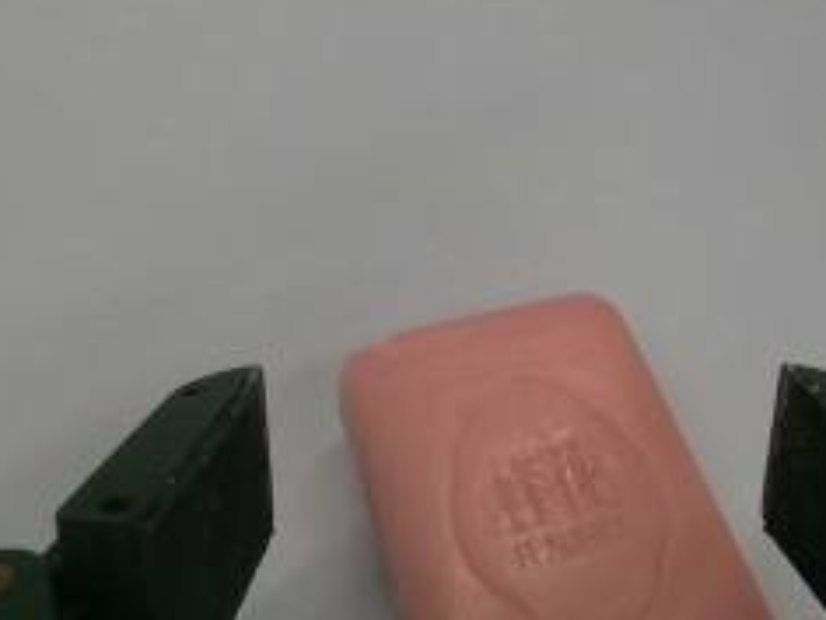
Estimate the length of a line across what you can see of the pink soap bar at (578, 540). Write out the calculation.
Real span: about 5.1 cm
Edges: (395, 595), (711, 502)
Span in pixels = sqrt((711 - 395)^2 + (595 - 502)^2) = 329 px
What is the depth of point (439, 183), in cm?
18.7
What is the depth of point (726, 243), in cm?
18.3
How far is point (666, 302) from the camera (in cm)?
17.2
